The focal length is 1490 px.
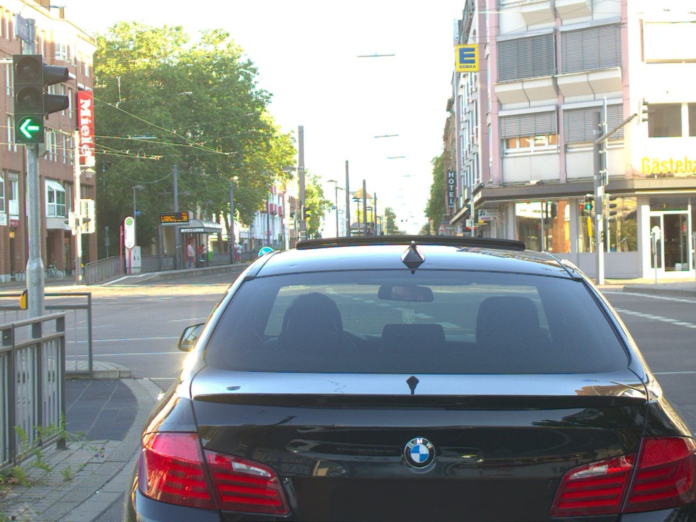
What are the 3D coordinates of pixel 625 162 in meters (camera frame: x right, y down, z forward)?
(10.55, -3.71, 56.75)

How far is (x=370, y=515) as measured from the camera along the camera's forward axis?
152 inches

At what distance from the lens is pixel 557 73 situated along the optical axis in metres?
59.0

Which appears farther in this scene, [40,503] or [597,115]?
[597,115]

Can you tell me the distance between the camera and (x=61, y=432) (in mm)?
10062

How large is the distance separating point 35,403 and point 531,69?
56.9 m

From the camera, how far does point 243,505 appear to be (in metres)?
3.93

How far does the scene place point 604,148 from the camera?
57.6 meters

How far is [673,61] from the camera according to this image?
56512 mm

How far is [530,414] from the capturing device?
3893mm

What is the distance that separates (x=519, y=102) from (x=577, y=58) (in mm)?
3407

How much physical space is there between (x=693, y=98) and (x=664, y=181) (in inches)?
135

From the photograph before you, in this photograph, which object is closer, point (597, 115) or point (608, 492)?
point (608, 492)

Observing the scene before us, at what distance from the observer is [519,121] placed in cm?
6048

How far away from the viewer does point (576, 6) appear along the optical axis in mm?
57969

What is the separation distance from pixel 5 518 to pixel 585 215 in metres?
52.6

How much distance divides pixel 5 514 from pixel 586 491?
15.7 feet

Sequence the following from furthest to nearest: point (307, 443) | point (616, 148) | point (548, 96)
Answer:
point (548, 96)
point (616, 148)
point (307, 443)

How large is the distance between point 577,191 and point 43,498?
50890mm

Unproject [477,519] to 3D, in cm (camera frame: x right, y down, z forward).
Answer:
(33, 66, 385)

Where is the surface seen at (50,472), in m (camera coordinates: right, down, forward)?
(-1.81, 1.28, 9.05)

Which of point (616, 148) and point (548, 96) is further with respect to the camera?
point (548, 96)

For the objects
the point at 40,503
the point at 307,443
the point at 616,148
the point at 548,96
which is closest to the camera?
the point at 307,443
